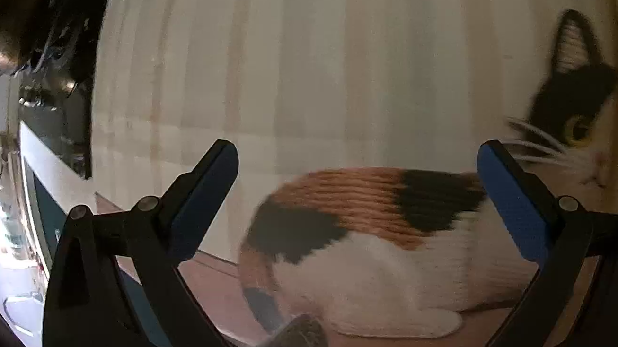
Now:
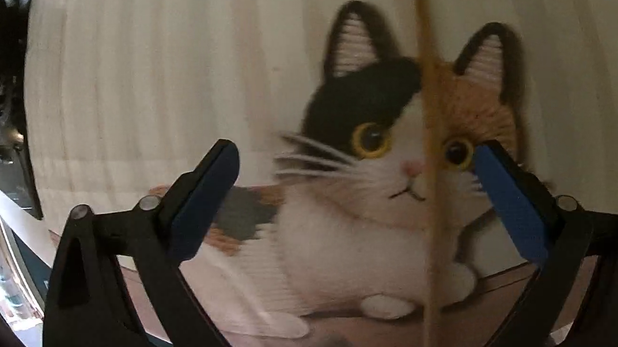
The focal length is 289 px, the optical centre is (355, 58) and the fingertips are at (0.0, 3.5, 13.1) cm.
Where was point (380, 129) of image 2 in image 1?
[587, 122]
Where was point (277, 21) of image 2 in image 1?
[508, 12]
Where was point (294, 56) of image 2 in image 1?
[525, 48]
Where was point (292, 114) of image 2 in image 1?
[519, 101]
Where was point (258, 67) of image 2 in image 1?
[491, 53]
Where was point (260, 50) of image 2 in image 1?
[494, 36]
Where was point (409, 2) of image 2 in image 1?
[607, 20]
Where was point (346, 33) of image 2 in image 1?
[566, 36]
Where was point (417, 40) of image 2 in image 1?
[613, 52]
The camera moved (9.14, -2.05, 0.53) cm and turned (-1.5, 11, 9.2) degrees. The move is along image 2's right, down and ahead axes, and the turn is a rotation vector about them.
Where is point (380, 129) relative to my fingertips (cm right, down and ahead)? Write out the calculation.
Same point in image 1: (587, 122)
Lens distortion: too large to triangulate
Depth ~ 13.3 cm
Right of the camera = (x - centre x) * depth / focal length = (380 - 355) * 13.3 / 289 = 1.2 cm
Down from the camera = (y - centre y) * depth / focal length = (129 - 58) * 13.3 / 289 = 3.3 cm
From the fingertips = (right, down, depth) - fingertips = (1.2, 3.3, 13.3) - (0.0, 3.5, 13.1) = (1.2, -0.2, 0.2) cm
Between the fingers? yes
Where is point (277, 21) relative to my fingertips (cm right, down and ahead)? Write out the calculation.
Same point in image 1: (508, 12)
Lens distortion: too large to triangulate
Depth ~ 14.7 cm
Right of the camera = (x - centre x) * depth / focal length = (277 - 355) * 14.7 / 289 = -4.0 cm
Down from the camera = (y - centre y) * depth / focal length = (21 - 58) * 14.7 / 289 = -1.9 cm
From the fingertips = (right, down, depth) - fingertips = (-4.0, -1.9, 14.7) - (0.0, 3.5, 13.1) = (-4.0, -5.4, 1.6) cm
Between the fingers? no
